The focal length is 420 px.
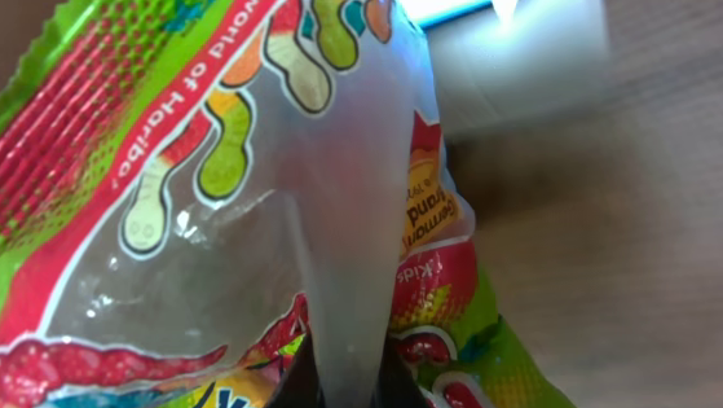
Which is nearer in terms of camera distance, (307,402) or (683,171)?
(307,402)

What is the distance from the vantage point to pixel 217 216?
0.066 m

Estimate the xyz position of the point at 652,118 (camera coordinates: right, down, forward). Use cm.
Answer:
(10.4, -3.1, 15.2)

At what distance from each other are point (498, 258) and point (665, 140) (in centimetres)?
7.3

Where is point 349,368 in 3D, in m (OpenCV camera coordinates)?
(-0.002, 0.027, 0.070)

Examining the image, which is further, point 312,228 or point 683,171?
point 683,171

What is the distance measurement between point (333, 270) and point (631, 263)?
135 mm

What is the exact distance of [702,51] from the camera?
0.471 ft

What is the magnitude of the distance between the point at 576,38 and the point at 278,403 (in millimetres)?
164

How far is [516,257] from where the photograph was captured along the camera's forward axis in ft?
0.580

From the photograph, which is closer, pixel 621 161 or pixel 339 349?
pixel 339 349

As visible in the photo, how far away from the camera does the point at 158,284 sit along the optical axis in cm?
6.6

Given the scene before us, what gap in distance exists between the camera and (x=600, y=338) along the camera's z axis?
0.543 feet

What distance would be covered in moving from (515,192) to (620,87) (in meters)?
0.053

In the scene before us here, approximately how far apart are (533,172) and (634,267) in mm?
50

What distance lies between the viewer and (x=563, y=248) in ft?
0.553

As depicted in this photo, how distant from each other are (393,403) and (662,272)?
5.44 inches

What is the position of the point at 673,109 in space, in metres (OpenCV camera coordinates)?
(0.109, -0.033, 0.148)

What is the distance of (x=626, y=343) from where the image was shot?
0.530 ft

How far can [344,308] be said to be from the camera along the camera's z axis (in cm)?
7.4

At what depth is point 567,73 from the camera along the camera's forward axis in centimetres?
16.2
